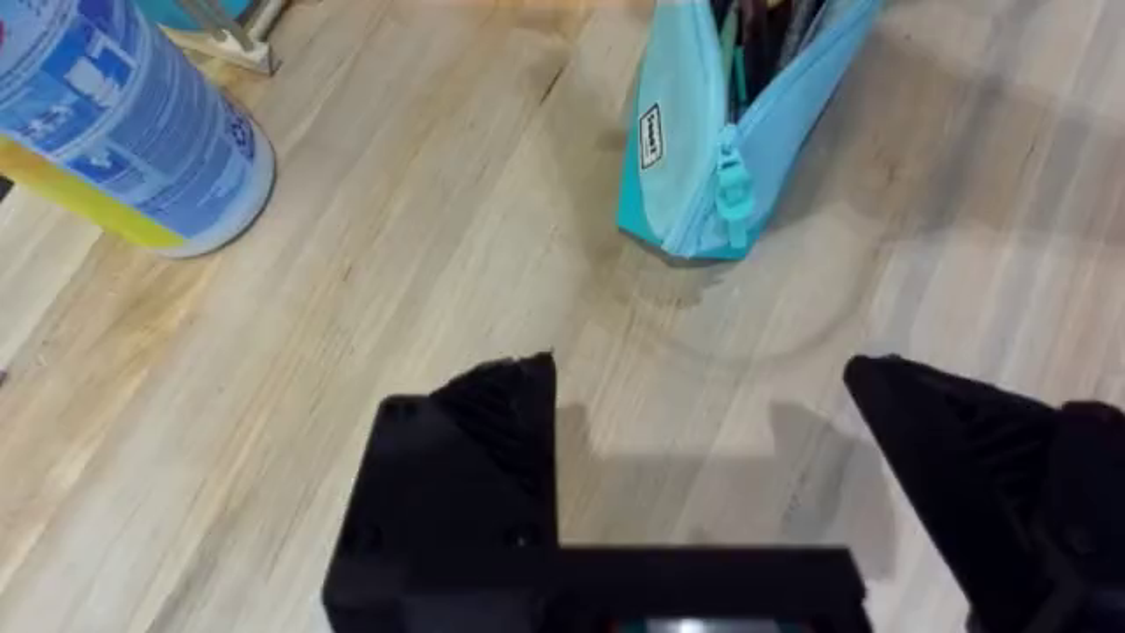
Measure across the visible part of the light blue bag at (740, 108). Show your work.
Physical span ≈ 9.7 cm
Opposite edges: (646, 58), (802, 142)
Span in the image = √((802 − 646)² + (142 − 58)²) = 177 px
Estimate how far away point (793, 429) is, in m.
0.334
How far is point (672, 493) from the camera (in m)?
0.333
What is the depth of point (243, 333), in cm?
39.1
